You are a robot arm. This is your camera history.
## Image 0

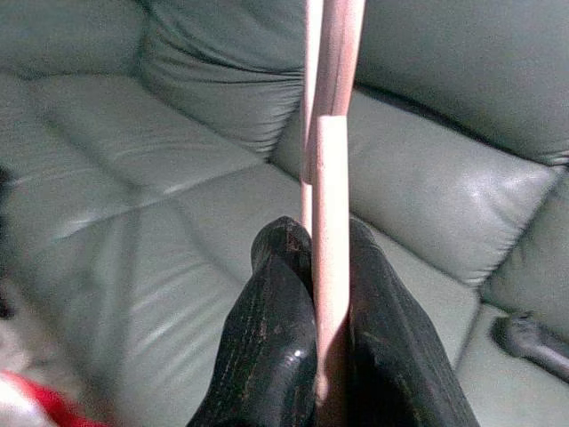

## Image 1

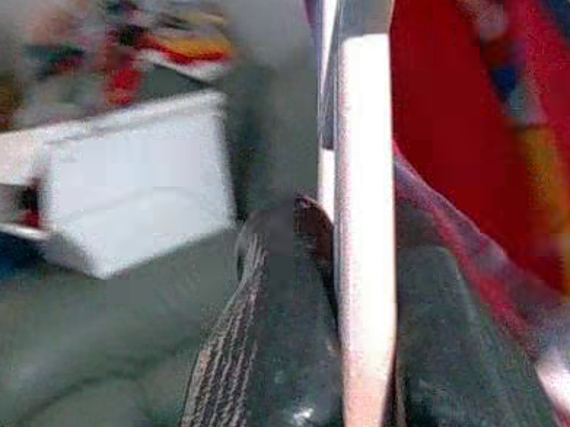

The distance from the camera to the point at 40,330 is 92.7 centimetres.
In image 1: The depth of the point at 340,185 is 6.7 centimetres.
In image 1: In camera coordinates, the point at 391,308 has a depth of 6.5 centimetres.
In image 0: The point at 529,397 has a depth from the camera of 47.5 centimetres.
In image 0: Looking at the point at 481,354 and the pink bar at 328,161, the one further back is the point at 481,354.
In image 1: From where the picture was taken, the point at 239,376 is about 6.0 centimetres away.
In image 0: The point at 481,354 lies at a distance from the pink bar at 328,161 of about 57.6 centimetres.
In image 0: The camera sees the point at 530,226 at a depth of 62.4 centimetres.
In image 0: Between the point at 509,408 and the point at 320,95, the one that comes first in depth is the point at 320,95.
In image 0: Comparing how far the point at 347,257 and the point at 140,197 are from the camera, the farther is the point at 140,197.
